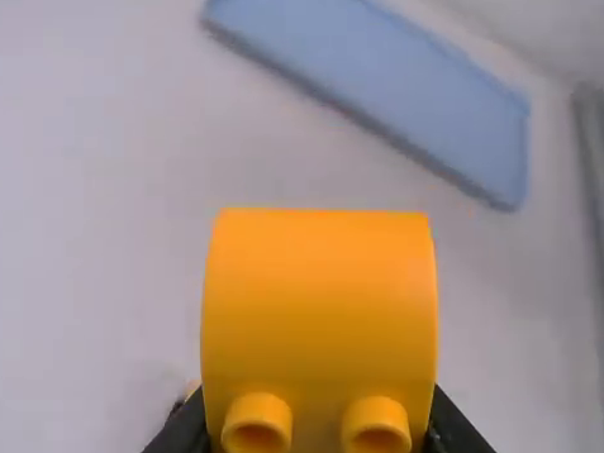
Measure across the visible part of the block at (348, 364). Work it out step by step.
True size ~ 3.0 cm
Endpoints: (200, 364), (437, 364)
Size in pixels = 437 - 200 = 237 px
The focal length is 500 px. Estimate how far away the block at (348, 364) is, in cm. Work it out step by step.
Distance = focal length * true size / size in pixels = 500 * 3.0 / 237 = 6.3 cm
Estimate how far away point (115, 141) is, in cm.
33.9
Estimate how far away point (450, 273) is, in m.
0.401
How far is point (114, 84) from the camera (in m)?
0.371
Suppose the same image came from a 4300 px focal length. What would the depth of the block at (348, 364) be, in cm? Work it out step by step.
Distance = focal length * true size / size in pixels = 4300 * 3.0 / 237 = 54.4 cm
